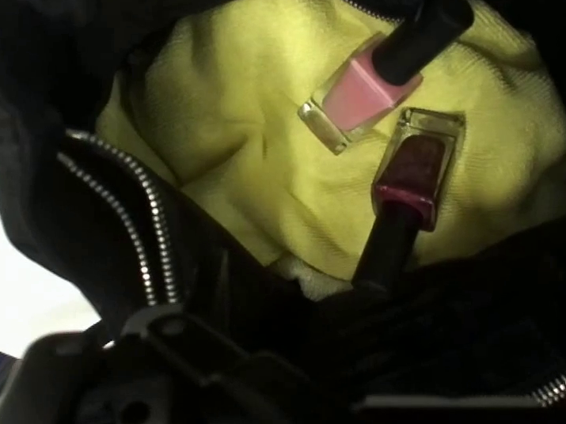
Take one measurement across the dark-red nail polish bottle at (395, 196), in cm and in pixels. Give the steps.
Actual size ≈ 2.6 cm
Edges: (371, 189), (436, 209)
Size in the image = √((436 - 371)² + (209 - 189)²) = 68 px
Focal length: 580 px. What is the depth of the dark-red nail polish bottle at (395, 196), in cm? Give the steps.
Distance = focal length × actual size / size in the image = 580 × 2.6 / 68 = 22.2 cm
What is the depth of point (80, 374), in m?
0.100
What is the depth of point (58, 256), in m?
0.157
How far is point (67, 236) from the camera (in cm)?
16.0
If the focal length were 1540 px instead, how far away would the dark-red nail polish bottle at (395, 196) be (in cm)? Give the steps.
Distance = focal length × actual size / size in the image = 1540 × 2.6 / 68 = 58.9 cm
